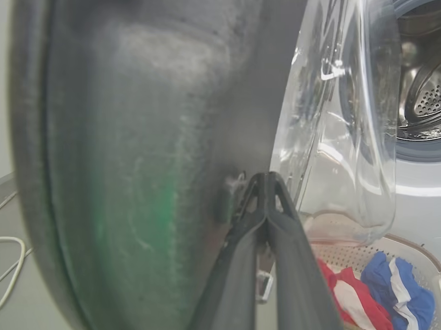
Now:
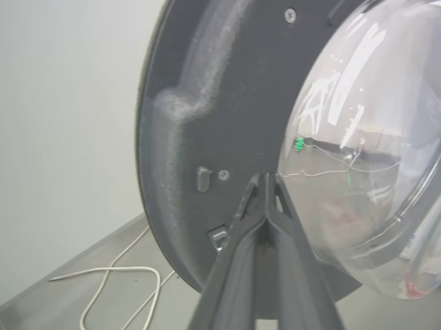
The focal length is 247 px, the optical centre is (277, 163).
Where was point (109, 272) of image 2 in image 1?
out of view
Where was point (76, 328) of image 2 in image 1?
out of view
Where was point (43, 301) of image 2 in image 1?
out of view
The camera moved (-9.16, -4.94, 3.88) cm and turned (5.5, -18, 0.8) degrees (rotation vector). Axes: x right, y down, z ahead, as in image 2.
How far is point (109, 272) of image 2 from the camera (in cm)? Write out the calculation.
In image 1: out of view, so can't triangulate
Estimated depth ≈ 77.2 cm
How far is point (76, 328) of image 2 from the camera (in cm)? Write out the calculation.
In image 1: out of view, so can't triangulate
Estimated depth ≈ 62.3 cm
